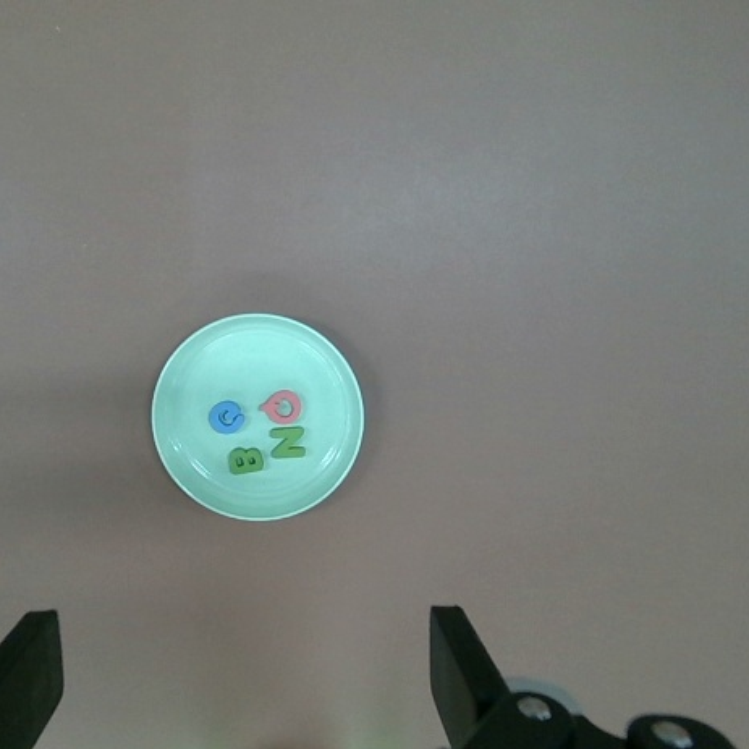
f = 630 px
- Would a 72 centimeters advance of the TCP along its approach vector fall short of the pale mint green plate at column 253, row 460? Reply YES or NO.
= NO
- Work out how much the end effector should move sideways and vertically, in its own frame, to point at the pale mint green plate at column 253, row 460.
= left by 1.8 centimeters, down by 5.9 centimeters
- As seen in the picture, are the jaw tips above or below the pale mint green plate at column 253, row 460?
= below
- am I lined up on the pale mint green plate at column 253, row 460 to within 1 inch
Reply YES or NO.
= NO
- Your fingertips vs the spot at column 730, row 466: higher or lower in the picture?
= lower
